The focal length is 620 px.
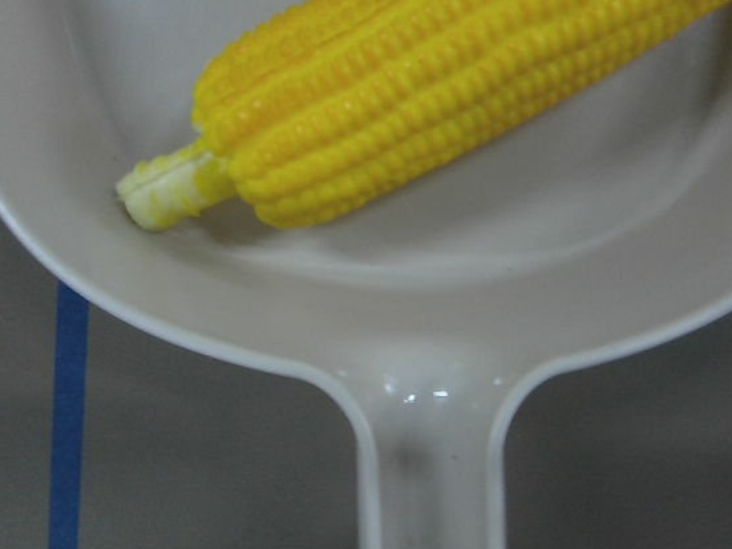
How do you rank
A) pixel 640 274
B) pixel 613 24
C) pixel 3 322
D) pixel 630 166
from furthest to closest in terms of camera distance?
pixel 3 322
pixel 630 166
pixel 640 274
pixel 613 24

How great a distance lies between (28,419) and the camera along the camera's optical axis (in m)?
0.208

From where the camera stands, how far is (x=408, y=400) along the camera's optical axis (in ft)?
0.455

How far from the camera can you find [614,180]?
18.0cm

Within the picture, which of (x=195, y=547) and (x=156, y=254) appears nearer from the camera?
(x=156, y=254)

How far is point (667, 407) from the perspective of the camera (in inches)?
8.20

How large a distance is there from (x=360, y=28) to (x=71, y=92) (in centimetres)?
8.1

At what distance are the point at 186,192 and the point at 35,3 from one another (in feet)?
0.208

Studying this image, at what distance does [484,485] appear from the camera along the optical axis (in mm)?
125

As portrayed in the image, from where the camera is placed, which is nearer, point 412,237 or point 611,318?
point 611,318

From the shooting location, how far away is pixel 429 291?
173 mm

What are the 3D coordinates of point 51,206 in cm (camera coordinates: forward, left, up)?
(13.3, 6.7, 1.4)

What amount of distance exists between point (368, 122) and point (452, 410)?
65 mm

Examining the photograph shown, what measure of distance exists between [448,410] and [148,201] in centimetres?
8.8

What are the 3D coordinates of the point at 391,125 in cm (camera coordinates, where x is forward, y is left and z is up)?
(13.4, -0.6, 3.2)

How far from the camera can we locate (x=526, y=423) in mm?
209

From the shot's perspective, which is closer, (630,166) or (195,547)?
(630,166)

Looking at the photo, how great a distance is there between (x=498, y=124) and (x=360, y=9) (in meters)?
0.040

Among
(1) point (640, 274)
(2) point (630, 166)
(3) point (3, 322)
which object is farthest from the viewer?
(3) point (3, 322)

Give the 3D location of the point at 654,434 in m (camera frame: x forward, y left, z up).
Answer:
(0.210, -0.099, -0.055)

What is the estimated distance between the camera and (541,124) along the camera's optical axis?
181mm

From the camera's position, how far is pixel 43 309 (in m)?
0.202

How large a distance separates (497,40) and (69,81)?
0.363ft
